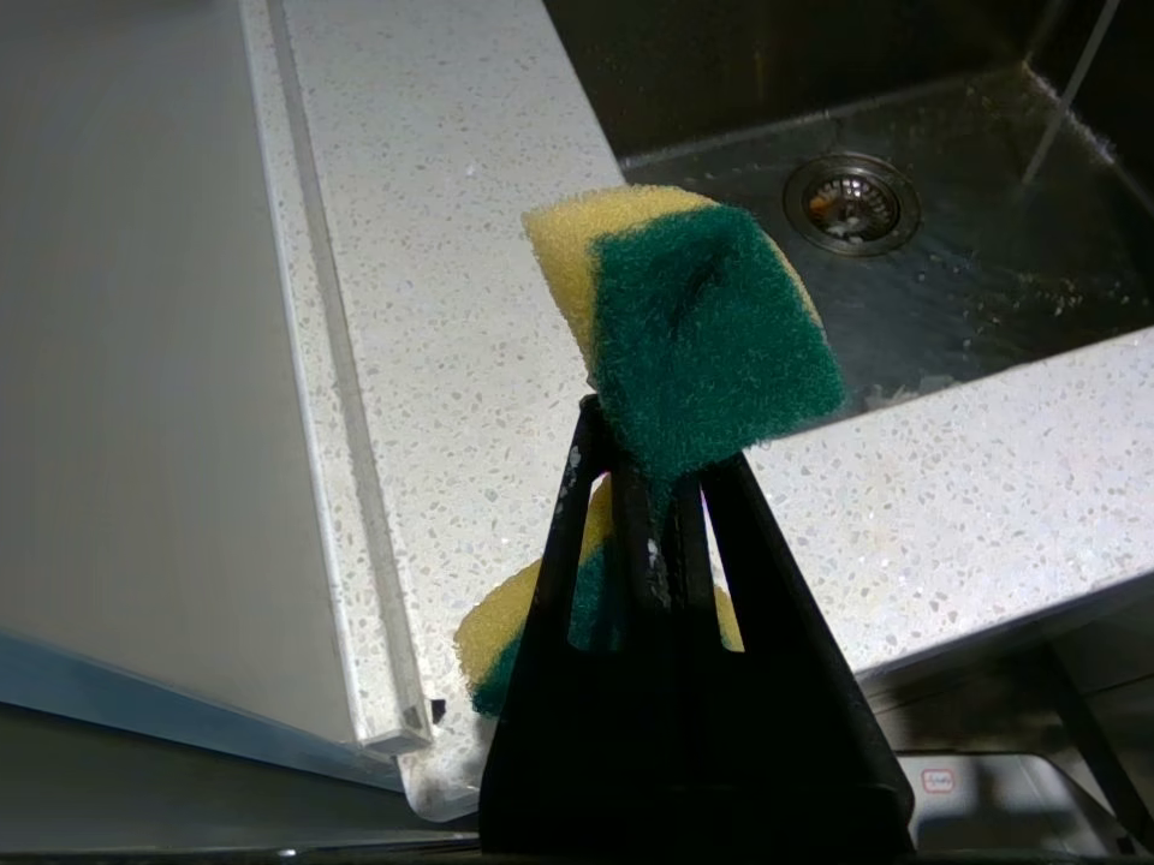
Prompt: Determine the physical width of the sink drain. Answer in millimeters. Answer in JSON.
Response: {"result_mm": 121}

